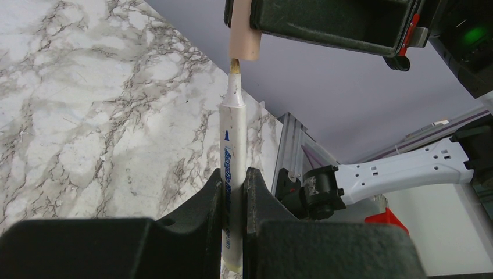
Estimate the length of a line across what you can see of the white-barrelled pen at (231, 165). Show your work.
Physical size ~ 1.1 cm
Edge pixels: (221, 165), (246, 165)
Apparent size = 246 - 221 = 25 px
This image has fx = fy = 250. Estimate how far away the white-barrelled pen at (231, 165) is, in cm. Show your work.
Distance = focal length * physical size / apparent size = 250 * 1.1 / 25 = 11.0 cm
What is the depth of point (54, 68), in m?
0.363
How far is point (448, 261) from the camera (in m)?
1.831
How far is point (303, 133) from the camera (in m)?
0.776
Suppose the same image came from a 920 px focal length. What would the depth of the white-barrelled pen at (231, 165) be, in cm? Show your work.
Distance = focal length * physical size / apparent size = 920 * 1.1 / 25 = 40.5 cm
